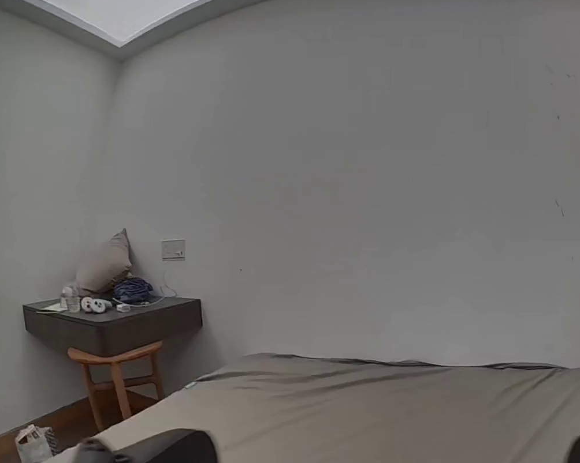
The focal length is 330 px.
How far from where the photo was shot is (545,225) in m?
0.984

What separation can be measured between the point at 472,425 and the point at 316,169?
1.129 m

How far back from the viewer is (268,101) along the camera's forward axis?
1.534m

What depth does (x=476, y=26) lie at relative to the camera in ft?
3.728

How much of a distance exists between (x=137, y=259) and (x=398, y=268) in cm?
147.9

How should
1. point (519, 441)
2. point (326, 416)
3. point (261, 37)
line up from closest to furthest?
point (519, 441), point (326, 416), point (261, 37)

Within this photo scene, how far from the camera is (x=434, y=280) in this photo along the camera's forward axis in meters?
1.165

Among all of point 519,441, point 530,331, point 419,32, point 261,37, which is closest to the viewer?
point 519,441

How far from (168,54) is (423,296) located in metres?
2.062

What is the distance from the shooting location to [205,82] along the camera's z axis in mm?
1723

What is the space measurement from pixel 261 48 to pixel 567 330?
194.2 centimetres

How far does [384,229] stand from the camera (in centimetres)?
126.3

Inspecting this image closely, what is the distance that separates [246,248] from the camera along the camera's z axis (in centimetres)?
153.1

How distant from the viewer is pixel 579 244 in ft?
2.999

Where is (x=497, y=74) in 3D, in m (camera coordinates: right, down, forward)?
(0.794, -0.701, 1.094)

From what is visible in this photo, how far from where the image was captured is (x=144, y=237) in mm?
1840

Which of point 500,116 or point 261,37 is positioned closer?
point 500,116

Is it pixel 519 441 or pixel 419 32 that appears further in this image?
pixel 419 32

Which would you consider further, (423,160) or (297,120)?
(297,120)

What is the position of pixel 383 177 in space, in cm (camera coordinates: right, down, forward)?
(36.6, -22.1, 127.7)

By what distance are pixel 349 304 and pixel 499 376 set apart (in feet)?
2.183

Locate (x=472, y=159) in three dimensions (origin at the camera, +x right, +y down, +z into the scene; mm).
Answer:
(686, -305, 1126)

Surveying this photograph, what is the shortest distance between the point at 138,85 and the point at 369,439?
91.64 inches
